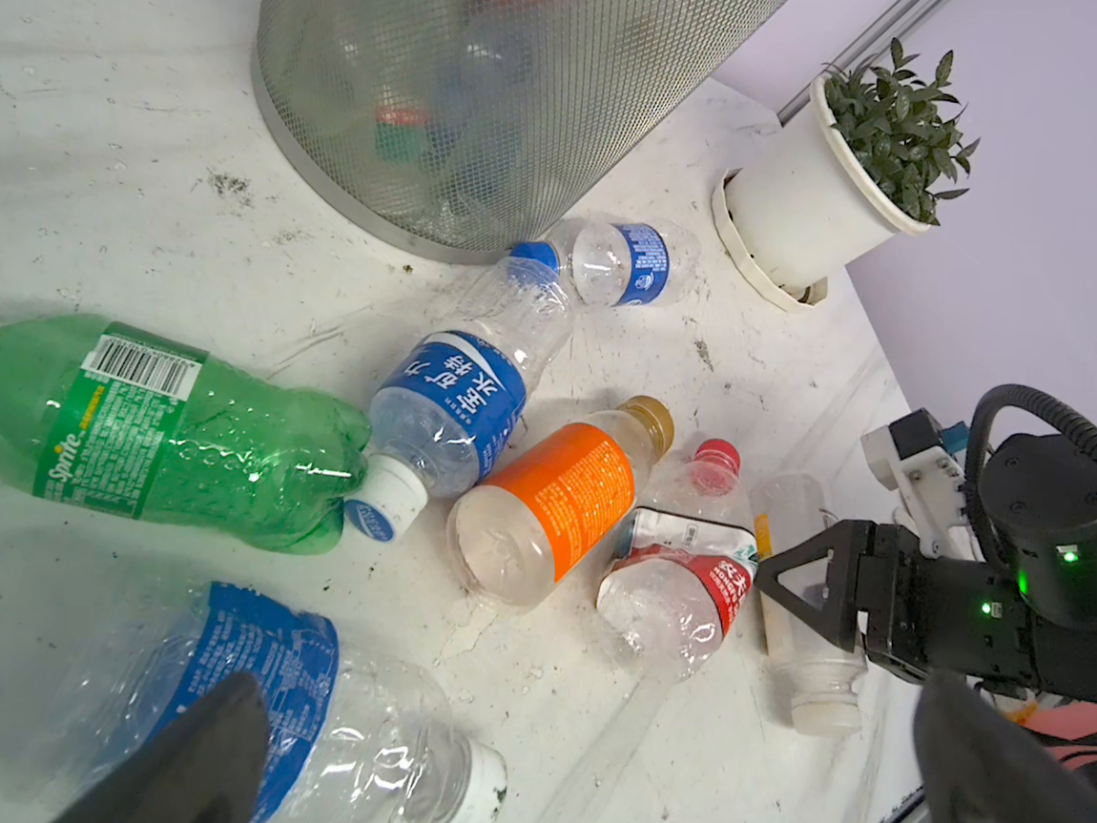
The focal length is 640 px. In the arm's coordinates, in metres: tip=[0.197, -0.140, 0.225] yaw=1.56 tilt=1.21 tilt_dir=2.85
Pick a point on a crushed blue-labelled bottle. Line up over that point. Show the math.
Crushed blue-labelled bottle: pixel (292, 712)
Spot straight below the gripper: (232, 810)
Gap right in the image ≈ -0.003 m
Gap up in the image ≈ 0.021 m
Image right, in the arm's axes = (cos(yaw), sin(yaw)) = (cos(1.56), sin(1.56)) = (0.011, 1.000)
Image up, in the arm's axes = (-sin(yaw), cos(yaw)) = (-1.000, 0.011)
Move = gap right × image right + gap up × image up = -0.003 × (0.011, 1.000) + 0.021 × (-1.000, 0.011) = (-0.021, -0.003) m
New position = tip + move = (0.197, -0.140) + (-0.021, -0.003) = (0.176, -0.143) m
Distance to move = √((-0.021)² + (-0.003)²) = 0.021 m
Lined up before moving (within 0.02 m)? 0.021 ≥ 0.02, so no
